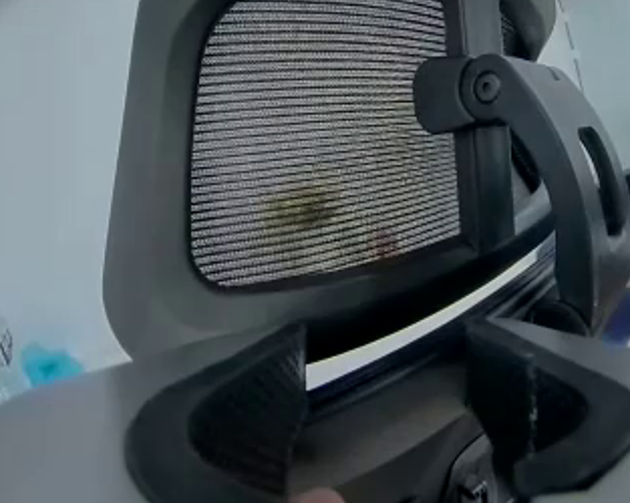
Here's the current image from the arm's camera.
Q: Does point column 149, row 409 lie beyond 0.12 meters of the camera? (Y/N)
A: N
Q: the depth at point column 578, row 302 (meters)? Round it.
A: 0.09 meters
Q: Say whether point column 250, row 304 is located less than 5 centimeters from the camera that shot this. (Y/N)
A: N
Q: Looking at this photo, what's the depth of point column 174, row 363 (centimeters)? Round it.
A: 7 centimeters
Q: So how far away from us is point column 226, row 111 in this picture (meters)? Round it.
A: 0.10 meters
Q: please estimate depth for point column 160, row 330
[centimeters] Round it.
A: 12 centimeters
